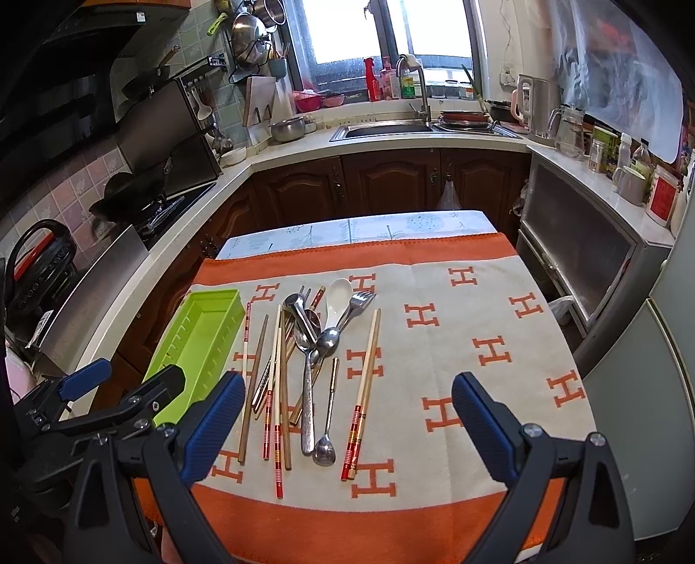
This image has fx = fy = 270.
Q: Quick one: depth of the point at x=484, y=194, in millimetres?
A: 917 millimetres
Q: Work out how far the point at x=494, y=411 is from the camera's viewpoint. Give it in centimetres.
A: 8.2 centimetres
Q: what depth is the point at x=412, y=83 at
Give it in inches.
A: 41.1 inches
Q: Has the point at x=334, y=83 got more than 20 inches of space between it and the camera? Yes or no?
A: Yes
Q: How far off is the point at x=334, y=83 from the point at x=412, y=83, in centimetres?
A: 43.8 centimetres
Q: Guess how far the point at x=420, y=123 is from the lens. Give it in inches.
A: 42.4 inches
